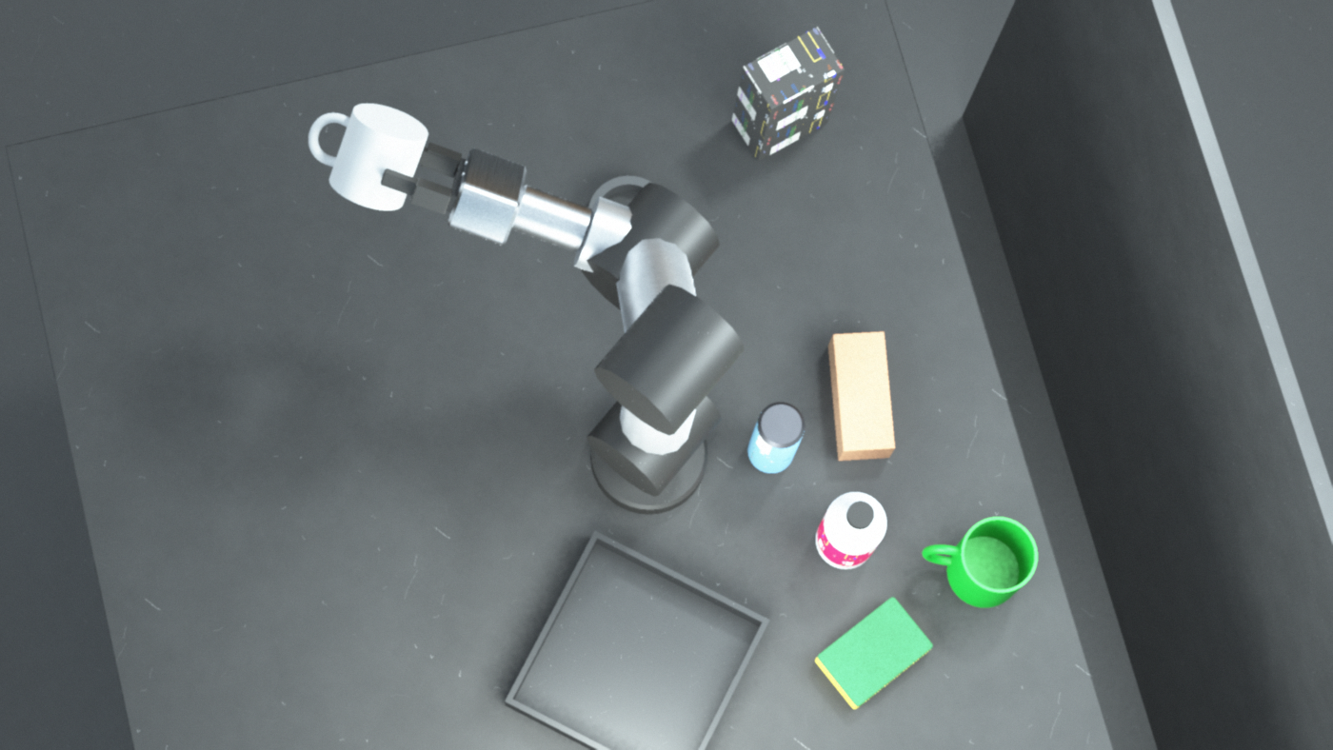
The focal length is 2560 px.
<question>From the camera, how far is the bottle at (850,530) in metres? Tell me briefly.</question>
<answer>About 2.81 meters.</answer>
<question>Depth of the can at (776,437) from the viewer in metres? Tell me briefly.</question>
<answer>Around 2.82 meters.</answer>
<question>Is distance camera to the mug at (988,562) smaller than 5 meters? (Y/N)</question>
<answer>Y</answer>
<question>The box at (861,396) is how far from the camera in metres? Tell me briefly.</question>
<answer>Maybe 2.93 meters.</answer>
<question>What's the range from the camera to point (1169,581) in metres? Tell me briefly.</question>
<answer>3.40 meters from the camera.</answer>
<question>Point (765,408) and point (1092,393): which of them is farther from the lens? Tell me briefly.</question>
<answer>Point (1092,393) is further.</answer>
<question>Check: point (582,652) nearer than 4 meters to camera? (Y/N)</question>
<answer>Y</answer>
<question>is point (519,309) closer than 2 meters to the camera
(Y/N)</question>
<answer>N</answer>
